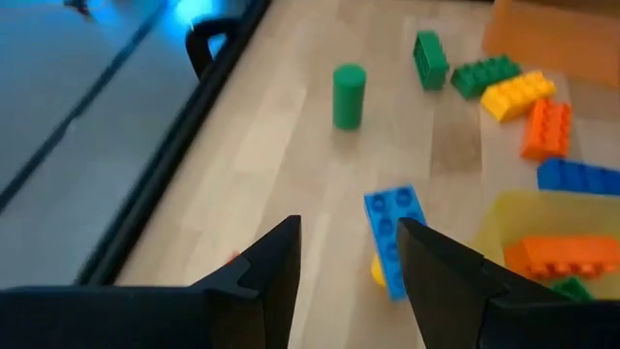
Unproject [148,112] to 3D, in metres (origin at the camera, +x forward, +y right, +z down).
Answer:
(1.587, -0.836, -0.330)

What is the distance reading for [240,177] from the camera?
0.305m

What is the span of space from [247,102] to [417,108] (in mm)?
190

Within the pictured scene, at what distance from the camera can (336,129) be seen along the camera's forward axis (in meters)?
0.331

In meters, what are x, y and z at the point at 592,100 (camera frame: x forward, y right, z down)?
(0.334, 0.301, -0.083)

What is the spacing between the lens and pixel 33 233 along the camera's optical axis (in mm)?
1261

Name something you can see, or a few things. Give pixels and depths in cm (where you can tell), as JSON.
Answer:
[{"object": "long blue block", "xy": [393, 237]}, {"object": "green cylinder", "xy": [350, 95], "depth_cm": 28.9}]

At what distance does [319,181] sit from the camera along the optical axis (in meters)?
0.299

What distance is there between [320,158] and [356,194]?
0.052 m

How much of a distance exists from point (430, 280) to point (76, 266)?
1477 mm

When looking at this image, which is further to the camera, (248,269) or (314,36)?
(314,36)

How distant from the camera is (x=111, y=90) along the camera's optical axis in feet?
5.560

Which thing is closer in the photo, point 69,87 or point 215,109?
point 215,109

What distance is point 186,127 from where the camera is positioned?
0.319m

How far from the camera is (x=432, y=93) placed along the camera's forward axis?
352 millimetres

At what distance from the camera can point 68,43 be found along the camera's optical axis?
1.946m

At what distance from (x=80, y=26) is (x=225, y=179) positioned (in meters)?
2.464

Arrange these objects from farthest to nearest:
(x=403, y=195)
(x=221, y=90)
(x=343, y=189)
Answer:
(x=221, y=90) > (x=343, y=189) > (x=403, y=195)
